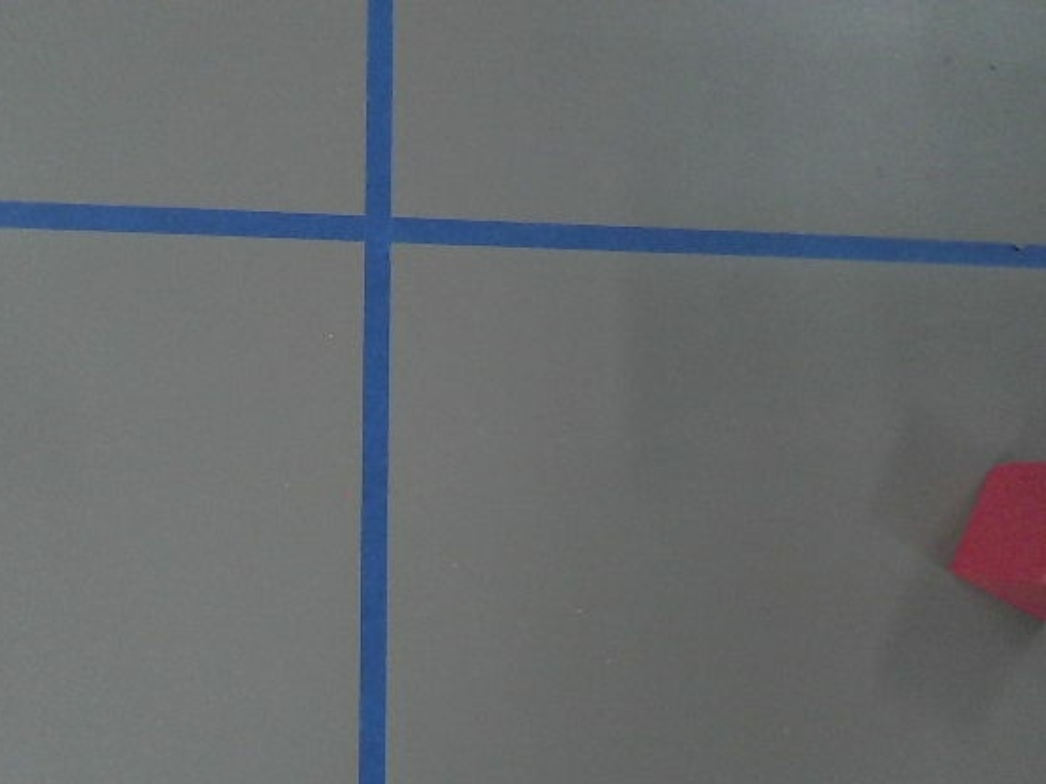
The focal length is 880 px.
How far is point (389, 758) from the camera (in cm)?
33.8
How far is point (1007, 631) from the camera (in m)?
0.36
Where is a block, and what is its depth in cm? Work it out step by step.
Position in the image: (1001, 552)
Edges: (998, 467), (998, 596)
Size in pixels = 596 − 467 = 129 px
True size ≈ 5.3 cm
Depth = focal length × true size / size in pixels = 880 × 5.3 / 129 = 36.2 cm
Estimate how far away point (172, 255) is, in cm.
33.5
